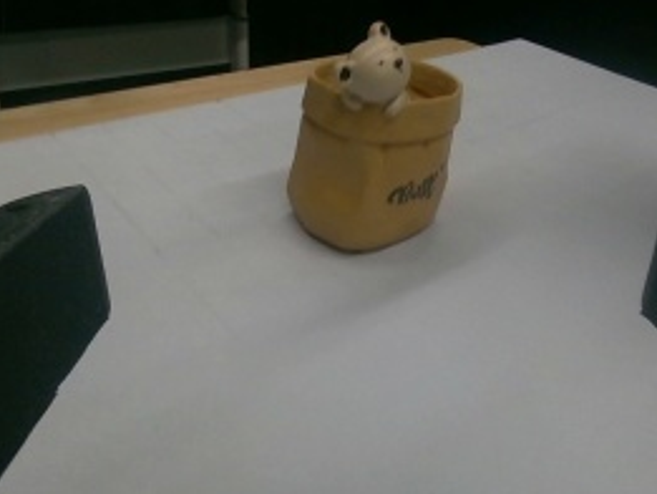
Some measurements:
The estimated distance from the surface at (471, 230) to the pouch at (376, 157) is 9 centimetres.
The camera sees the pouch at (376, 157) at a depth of 24 centimetres.
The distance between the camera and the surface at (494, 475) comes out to 18 centimetres.
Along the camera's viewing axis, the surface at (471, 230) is 30 centimetres out.
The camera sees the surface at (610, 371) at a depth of 22 centimetres.
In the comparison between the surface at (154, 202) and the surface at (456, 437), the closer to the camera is the surface at (456, 437).
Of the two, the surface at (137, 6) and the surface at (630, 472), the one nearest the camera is the surface at (630, 472).
